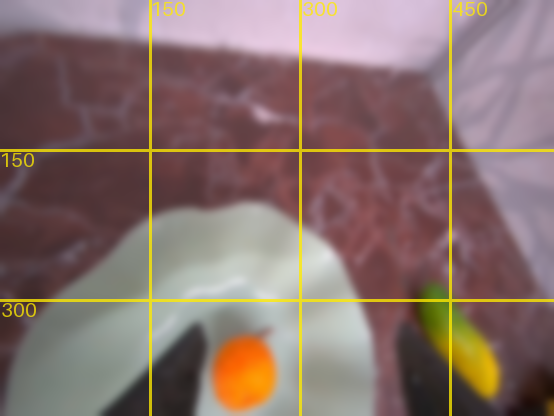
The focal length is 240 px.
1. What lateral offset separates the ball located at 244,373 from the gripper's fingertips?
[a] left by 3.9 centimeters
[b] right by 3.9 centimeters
[a] left by 3.9 centimeters
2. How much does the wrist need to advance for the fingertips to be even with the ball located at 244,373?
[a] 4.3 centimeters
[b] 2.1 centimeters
[a] 4.3 centimeters
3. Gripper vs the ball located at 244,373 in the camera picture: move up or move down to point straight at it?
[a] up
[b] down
[b] down
